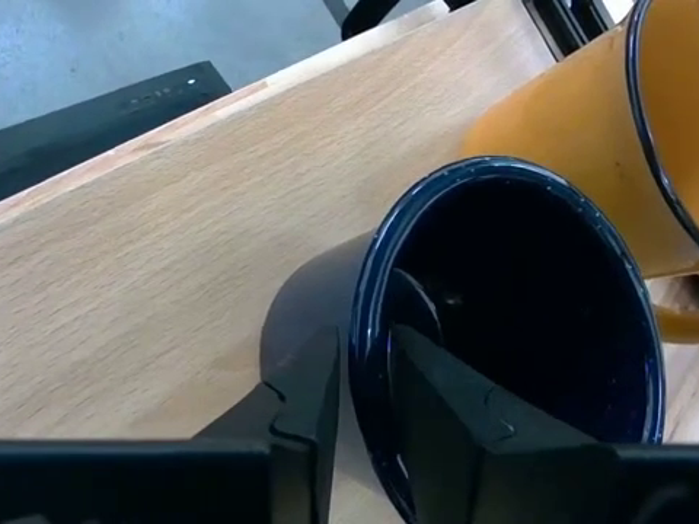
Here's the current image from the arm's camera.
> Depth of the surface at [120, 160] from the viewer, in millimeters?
166 mm
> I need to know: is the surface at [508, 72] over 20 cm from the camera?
yes
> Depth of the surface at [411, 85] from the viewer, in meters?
0.234 m
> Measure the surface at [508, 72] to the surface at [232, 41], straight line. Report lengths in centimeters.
93.8 cm
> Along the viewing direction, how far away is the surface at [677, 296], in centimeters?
54.8 cm
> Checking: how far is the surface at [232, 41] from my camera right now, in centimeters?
104.7 cm
